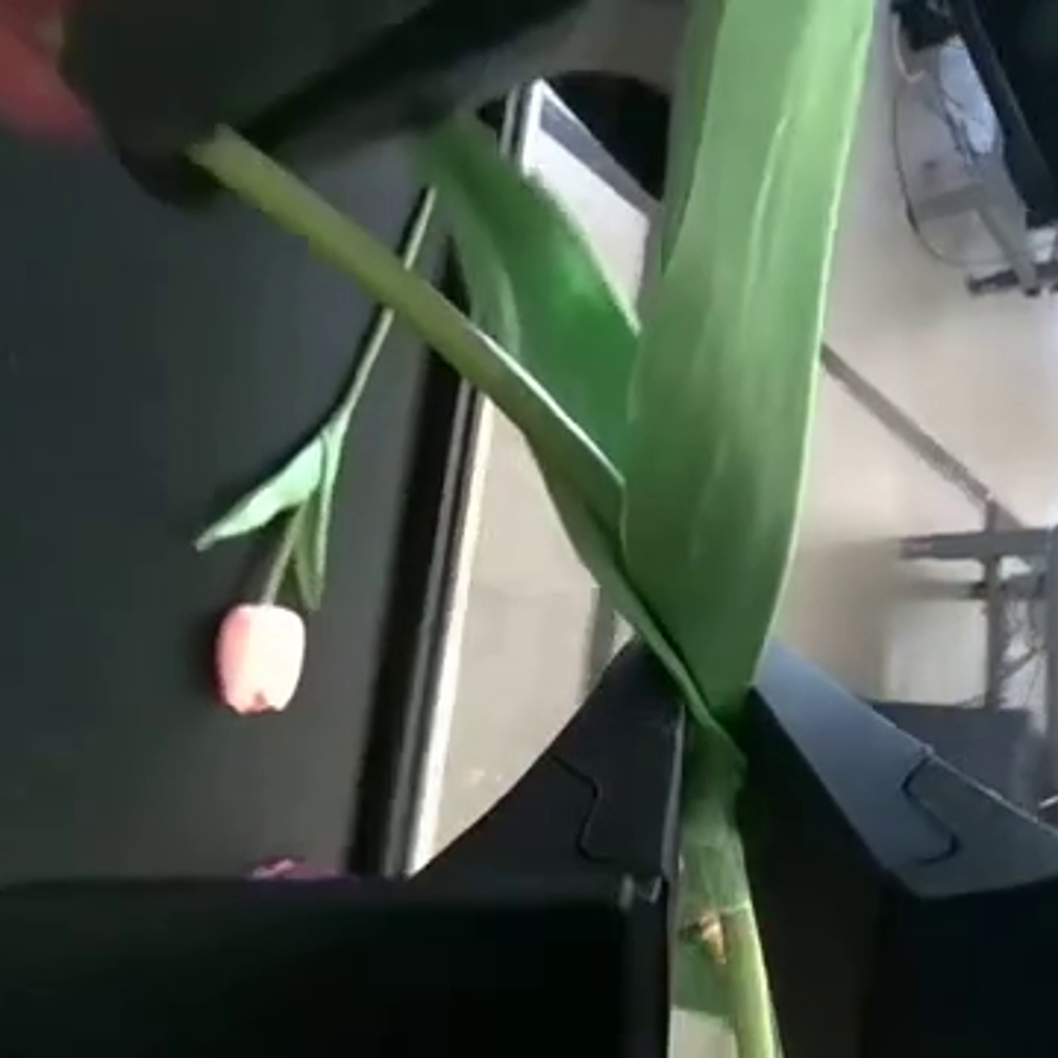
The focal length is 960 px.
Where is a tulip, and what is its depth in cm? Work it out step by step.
Position in the image: (263, 630)
Endpoints: (260, 603), (260, 712)
Size in the image = 712 - 603 = 109 px
True size ≈ 4.9 cm
Depth = focal length × true size / size in the image = 960 × 4.9 / 109 = 43.2 cm
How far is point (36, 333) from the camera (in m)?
0.39
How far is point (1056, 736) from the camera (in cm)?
253.3
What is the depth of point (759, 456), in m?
0.09
